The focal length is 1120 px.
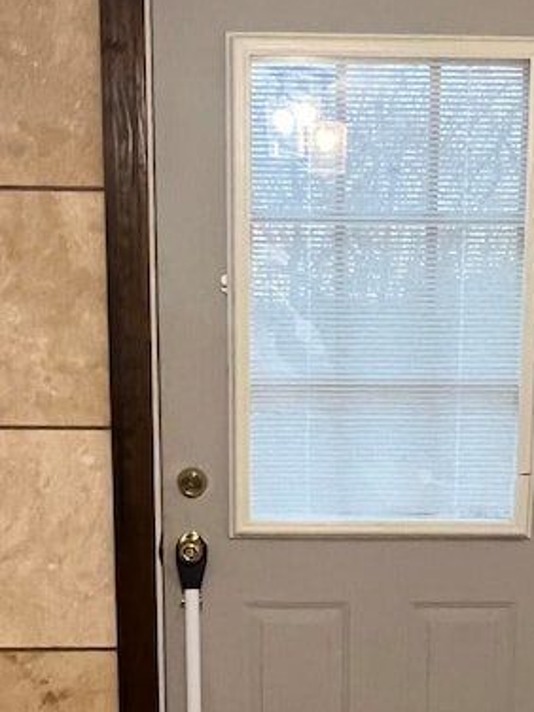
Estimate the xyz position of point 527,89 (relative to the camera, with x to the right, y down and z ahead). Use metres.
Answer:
(0.50, -0.50, 2.21)

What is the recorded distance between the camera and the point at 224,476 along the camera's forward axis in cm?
223

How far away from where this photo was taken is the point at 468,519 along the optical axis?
2.23 meters

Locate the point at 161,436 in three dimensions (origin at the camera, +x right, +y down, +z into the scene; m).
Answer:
(-0.21, 0.16, 2.23)

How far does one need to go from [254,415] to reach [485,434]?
0.46 meters

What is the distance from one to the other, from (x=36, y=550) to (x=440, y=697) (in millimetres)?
884

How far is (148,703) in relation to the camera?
2.24m

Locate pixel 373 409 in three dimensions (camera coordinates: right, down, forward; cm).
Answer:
(21, 11, 221)

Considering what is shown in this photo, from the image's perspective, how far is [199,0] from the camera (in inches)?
86.9

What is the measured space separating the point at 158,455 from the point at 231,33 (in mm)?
806

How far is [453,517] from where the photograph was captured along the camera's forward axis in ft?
7.31

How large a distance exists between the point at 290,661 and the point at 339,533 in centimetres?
29

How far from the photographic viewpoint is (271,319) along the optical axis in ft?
7.28

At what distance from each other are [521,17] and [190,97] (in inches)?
25.2

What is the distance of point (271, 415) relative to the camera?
222 cm

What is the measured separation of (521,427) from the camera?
2212mm

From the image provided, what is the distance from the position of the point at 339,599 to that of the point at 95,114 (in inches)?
41.3

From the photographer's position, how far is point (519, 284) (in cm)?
221
